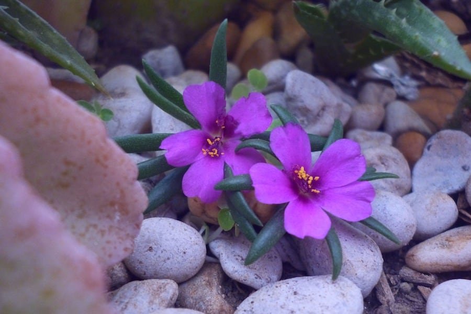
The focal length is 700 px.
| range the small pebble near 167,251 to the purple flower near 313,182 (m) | 0.039 |
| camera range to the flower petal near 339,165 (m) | 0.171 |
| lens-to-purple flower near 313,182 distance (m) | 0.171 |
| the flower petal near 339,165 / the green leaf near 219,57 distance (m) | 0.043 |
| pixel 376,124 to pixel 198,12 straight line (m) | 0.075 |
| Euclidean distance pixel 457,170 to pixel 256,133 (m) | 0.066 |
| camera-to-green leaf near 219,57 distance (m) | 0.183 |
